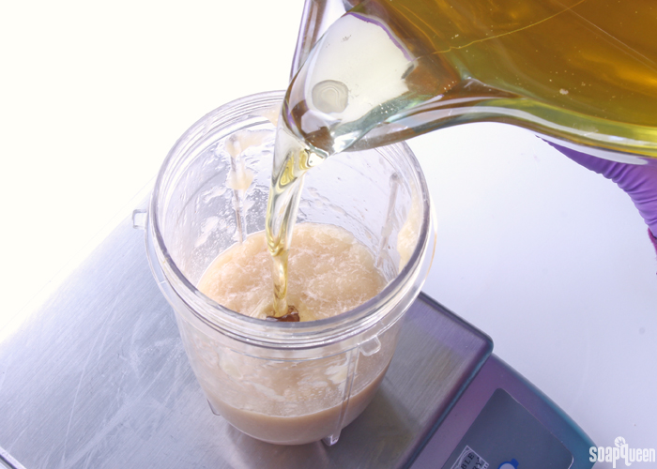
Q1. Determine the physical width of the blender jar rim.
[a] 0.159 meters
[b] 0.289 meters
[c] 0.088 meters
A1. [c] 0.088 meters

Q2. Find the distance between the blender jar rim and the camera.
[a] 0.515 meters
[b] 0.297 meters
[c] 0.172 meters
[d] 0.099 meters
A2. [b] 0.297 meters

